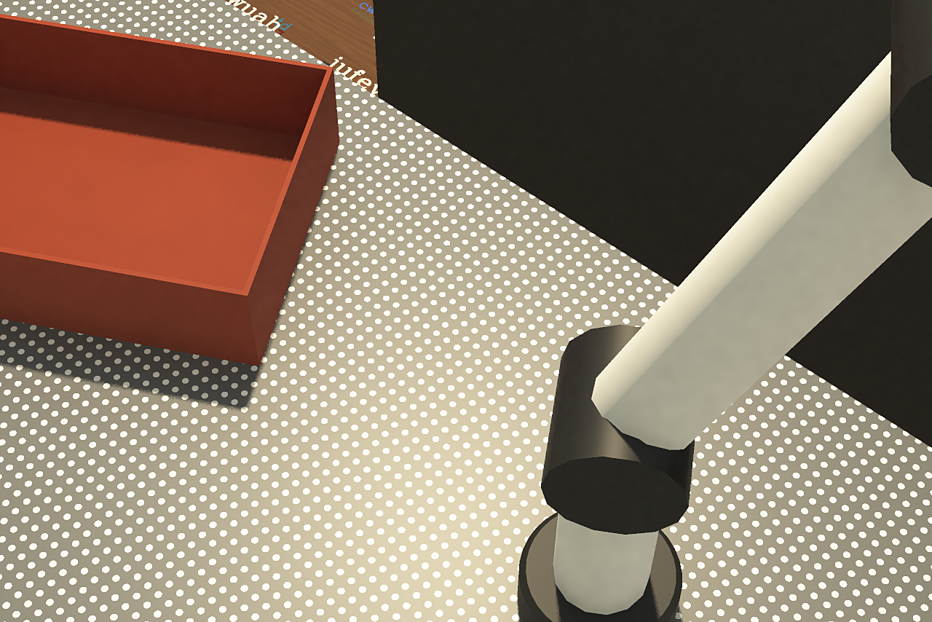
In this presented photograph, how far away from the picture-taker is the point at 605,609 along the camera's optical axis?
906 mm

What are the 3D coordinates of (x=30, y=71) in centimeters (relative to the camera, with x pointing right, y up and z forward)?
(-31.9, 17.6, 117.9)

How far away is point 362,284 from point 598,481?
1.185ft

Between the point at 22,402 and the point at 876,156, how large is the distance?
0.632 metres

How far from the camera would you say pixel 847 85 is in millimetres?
1384

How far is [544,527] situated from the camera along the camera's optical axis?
94.4cm

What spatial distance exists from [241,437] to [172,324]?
0.284 feet

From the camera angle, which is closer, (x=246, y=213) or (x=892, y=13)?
(x=892, y=13)

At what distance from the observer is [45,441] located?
3.344 feet

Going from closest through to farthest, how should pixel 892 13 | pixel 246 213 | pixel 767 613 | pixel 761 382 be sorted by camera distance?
pixel 892 13 → pixel 767 613 → pixel 761 382 → pixel 246 213

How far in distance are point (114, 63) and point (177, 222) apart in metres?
0.129

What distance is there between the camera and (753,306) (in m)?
0.671

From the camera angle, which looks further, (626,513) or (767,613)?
(767,613)

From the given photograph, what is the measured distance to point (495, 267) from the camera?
3.625 feet

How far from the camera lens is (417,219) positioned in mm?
1130

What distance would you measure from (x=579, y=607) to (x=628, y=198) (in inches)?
33.33

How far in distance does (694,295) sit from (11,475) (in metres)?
0.502

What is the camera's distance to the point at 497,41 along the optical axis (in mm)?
1682

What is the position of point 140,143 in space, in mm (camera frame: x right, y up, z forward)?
(-236, 122, 1168)

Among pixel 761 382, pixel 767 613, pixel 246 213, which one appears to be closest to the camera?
pixel 767 613

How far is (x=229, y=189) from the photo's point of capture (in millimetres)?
1142

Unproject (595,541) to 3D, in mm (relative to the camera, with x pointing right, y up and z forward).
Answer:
(68, -121, 846)

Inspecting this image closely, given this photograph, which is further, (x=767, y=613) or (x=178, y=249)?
(x=178, y=249)
